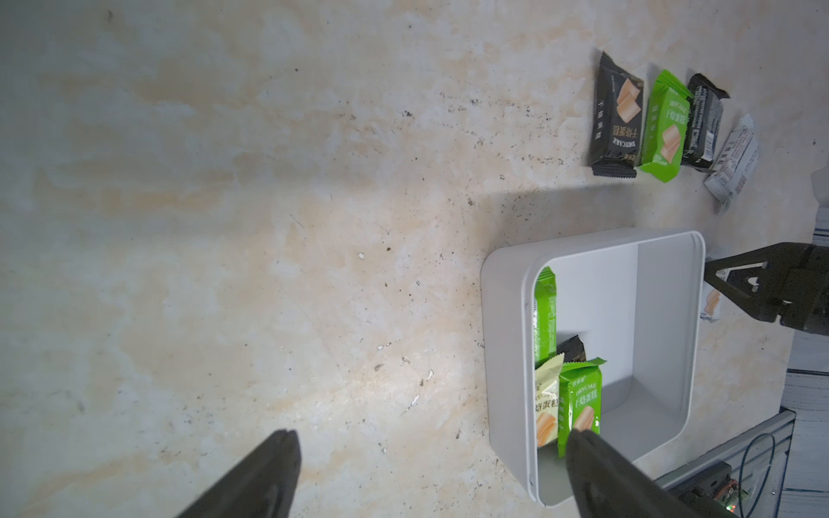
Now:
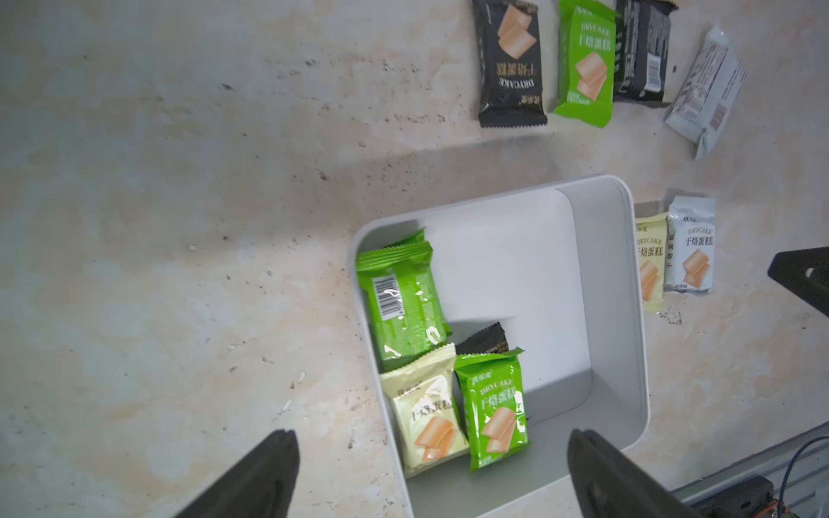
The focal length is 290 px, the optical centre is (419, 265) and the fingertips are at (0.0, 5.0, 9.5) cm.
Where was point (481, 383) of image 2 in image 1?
[577, 386]
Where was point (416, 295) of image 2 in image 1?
[546, 312]
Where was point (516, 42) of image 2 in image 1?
[628, 109]
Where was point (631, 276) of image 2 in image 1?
[691, 309]
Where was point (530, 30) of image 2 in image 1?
[637, 101]
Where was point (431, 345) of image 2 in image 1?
[549, 354]
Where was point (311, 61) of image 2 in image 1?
[475, 100]
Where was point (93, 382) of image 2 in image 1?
[261, 375]
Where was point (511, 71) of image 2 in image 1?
[621, 133]
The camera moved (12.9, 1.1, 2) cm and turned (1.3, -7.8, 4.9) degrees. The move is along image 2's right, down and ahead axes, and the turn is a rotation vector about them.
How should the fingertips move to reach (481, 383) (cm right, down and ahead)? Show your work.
Match in image 1: (577, 386)
Lens distortion: small
Corrected for the turn = (577, 386) rotated by (-1.3, 7.8, -4.9) degrees = (646, 388)
Shift in x = 646 - 481 = 165 px
Pixels from centre = 646 - 419 = 227 px
Depth = (focal length · move right - pixels from centre · move ahead) / shift = (290 · 12.9 - 227 · 2) / 165 = (3741 - 454) / 165 = 3287 / 165 = 19.9 cm
Right of the camera ≈ 4.3 cm
Down from the camera ≈ 7.5 cm
From the fingertips = (right, down, depth) - fingertips = (4.3, 7.5, 19.9) - (0.0, 5.0, 9.5) = (4.3, 2.5, 10.4) cm
If I closed now, would that point be between the fingertips? no
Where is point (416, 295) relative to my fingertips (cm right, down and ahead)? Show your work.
Match in image 1: (546, 312)
Lens distortion: small
Corrected for the turn = (546, 312) rotated by (-1.3, 7.8, -4.9) degrees = (601, 309)
Shift in x = 601 - 416 = 185 px
Pixels from centre = 601 - 419 = 182 px
Depth = (focal length · move right - pixels from centre · move ahead) / shift = (290 · 12.9 - 182 · 2) / 185 = (3741 - 364) / 185 = 3377 / 185 = 18.3 cm
Right of the camera ≈ -0.1 cm
Down from the camera ≈ 1.7 cm
From the fingertips = (right, down, depth) - fingertips = (-0.1, 1.7, 18.3) - (0.0, 5.0, 9.5) = (-0.1, -3.3, 8.8) cm
If I closed now, would that point be between the fingertips? no
